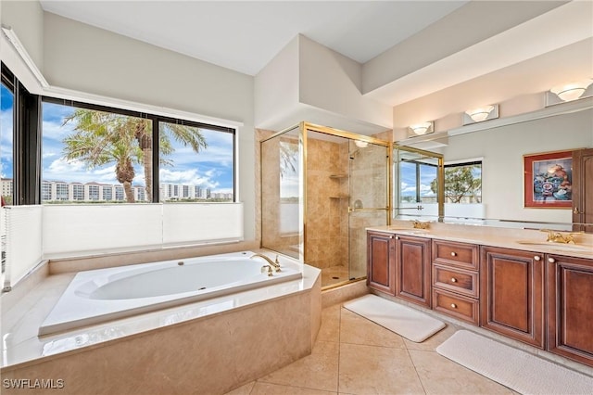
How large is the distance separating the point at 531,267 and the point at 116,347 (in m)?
2.64

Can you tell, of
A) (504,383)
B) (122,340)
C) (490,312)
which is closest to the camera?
(122,340)

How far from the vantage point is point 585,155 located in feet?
6.37

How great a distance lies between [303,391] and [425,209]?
2323 mm

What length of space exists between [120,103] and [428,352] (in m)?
3.39

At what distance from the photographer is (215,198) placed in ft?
9.91

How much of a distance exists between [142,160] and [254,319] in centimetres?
200

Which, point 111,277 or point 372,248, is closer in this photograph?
point 111,277

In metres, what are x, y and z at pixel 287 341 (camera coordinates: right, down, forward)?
(-0.06, 1.01, 1.77)

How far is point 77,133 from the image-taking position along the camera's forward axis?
7.55 feet

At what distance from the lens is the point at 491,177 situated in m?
2.44

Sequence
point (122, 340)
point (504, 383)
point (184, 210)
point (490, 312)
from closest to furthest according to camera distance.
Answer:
1. point (122, 340)
2. point (504, 383)
3. point (490, 312)
4. point (184, 210)

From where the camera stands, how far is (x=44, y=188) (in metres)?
2.15

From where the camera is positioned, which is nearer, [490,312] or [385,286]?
[490,312]

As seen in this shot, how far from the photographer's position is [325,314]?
2.55m

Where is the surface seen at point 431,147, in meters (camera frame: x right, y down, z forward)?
(1.57, -0.58, 2.93)

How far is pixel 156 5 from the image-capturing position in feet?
6.75

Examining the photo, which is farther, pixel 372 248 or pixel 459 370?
pixel 372 248

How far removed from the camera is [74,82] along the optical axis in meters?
2.18

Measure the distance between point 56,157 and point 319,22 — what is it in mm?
2612

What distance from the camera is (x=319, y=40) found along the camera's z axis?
2.53 meters

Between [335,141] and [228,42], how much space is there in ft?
5.50

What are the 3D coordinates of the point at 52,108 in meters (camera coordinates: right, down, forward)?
(-2.12, -0.77, 2.20)
